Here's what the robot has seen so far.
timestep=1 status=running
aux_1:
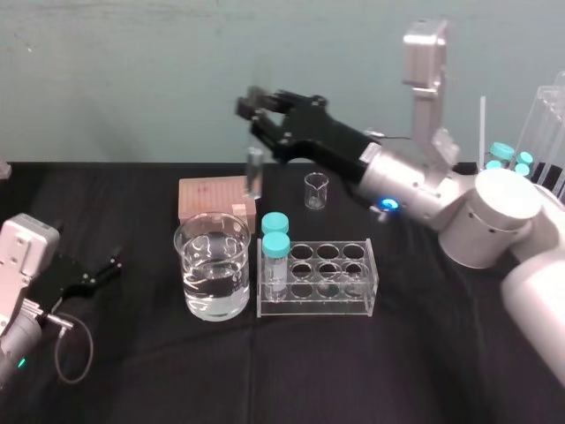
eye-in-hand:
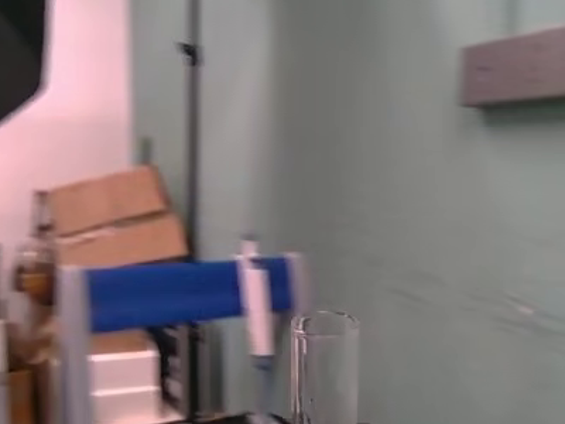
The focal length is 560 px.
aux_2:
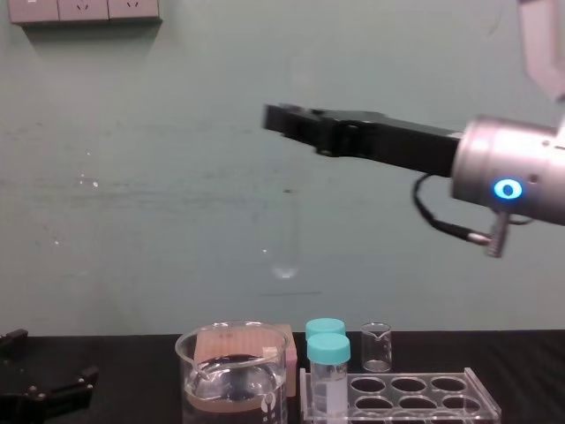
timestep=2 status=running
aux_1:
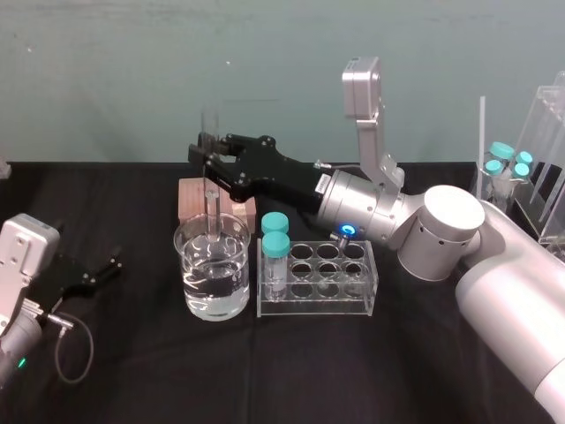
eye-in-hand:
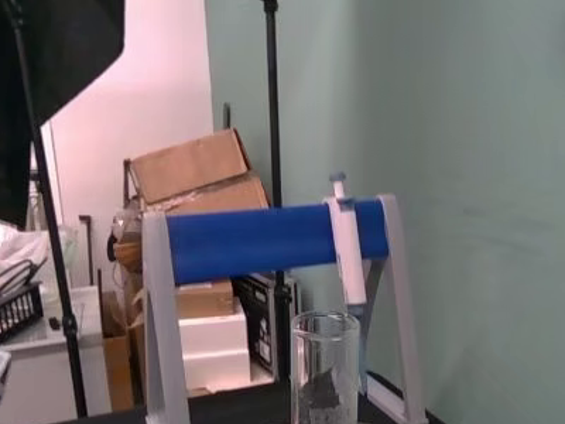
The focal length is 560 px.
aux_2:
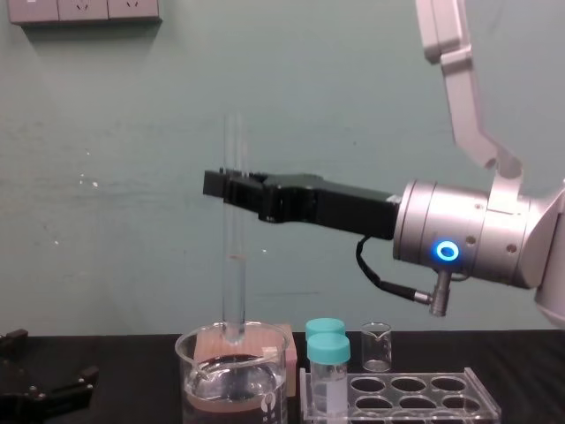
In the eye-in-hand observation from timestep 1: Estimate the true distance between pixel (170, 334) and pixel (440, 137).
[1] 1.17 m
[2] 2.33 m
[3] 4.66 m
1
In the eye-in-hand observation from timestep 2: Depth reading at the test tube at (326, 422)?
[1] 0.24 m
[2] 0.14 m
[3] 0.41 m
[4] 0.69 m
2
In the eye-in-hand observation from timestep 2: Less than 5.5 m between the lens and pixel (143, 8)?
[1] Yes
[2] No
1
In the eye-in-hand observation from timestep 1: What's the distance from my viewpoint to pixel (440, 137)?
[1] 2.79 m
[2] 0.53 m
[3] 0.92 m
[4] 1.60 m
3
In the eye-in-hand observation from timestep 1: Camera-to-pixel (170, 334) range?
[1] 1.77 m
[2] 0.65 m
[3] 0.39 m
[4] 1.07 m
1
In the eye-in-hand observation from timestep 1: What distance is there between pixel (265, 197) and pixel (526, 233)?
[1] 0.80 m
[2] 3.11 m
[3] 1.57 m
1
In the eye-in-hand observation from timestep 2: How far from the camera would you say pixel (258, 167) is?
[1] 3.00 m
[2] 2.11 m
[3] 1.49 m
2
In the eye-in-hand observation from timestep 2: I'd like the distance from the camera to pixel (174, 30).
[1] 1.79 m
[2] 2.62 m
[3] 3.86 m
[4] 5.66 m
2
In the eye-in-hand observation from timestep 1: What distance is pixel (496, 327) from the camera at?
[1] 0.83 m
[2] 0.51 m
1
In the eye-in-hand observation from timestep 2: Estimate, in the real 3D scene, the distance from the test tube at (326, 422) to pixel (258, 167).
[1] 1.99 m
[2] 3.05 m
1
